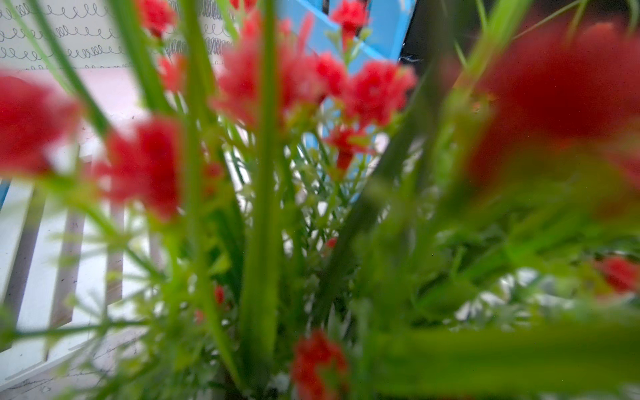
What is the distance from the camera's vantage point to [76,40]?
1.238 ft

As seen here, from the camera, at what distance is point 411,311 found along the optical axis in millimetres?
53

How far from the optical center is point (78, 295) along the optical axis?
0.526 feet

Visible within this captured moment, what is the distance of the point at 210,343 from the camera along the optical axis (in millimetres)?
67

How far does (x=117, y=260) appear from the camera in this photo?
178 millimetres

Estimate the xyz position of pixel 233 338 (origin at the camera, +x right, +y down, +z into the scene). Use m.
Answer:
(-0.019, 0.031, 0.051)

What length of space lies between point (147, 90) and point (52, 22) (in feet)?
1.82

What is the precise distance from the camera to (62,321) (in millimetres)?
153

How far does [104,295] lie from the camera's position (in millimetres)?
162

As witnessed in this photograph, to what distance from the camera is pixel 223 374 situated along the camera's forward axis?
78 mm

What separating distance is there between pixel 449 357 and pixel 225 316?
4.7 centimetres

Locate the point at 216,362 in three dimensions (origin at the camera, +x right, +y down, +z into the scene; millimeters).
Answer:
(-32, 51, 73)

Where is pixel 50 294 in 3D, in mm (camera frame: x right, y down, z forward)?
(-192, 68, 161)

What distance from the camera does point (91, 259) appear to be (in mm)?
176

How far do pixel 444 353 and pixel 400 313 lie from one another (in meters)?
0.01
